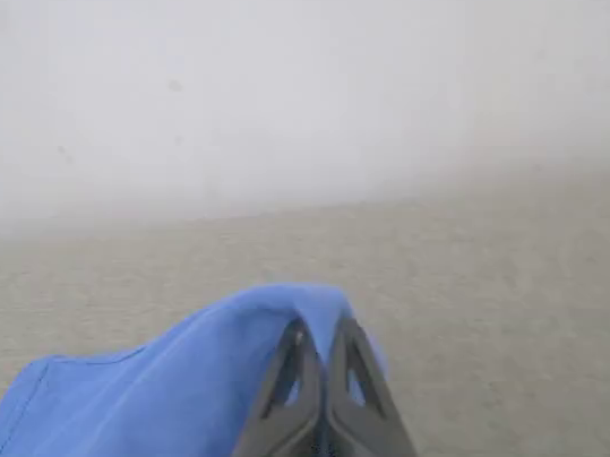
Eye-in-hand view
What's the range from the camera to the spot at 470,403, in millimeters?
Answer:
256 mm from the camera.
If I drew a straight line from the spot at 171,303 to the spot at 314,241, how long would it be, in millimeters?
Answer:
Looks like 99 mm.
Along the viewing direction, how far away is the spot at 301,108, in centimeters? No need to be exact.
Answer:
Its depth is about 44 cm.
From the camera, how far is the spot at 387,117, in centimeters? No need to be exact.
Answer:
That's 44 cm.
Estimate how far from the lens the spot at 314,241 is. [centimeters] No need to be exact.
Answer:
It's roughly 37 cm from the lens.
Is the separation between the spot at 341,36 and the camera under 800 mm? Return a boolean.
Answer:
true
